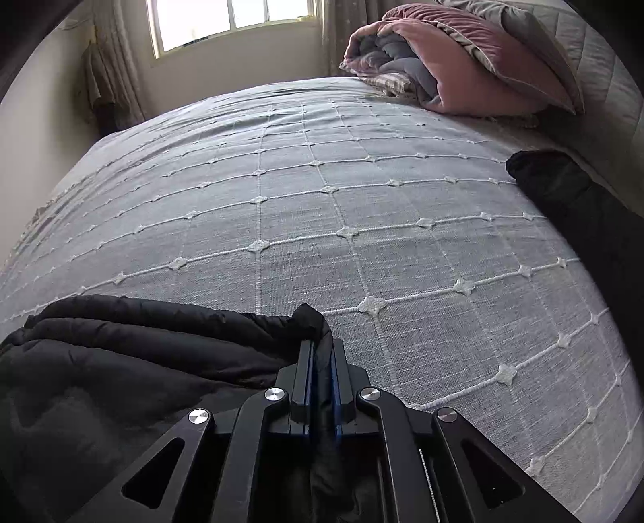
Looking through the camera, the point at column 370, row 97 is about 0.534m away.
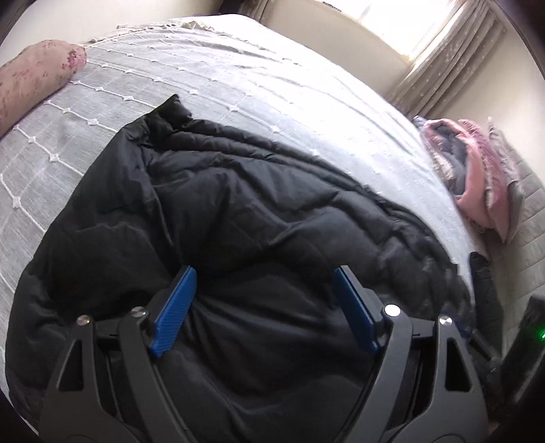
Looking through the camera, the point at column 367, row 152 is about 0.418m away.
